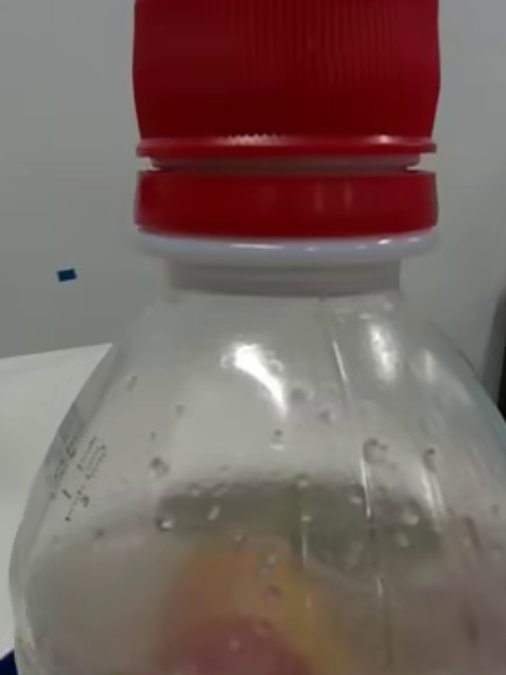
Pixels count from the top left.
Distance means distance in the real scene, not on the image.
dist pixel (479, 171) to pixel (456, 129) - 0.12 m
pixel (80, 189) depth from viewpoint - 1.24 m
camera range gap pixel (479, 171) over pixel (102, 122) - 0.42 m
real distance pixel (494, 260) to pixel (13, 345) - 1.13 m
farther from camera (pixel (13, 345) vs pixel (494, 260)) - pixel (494, 260)
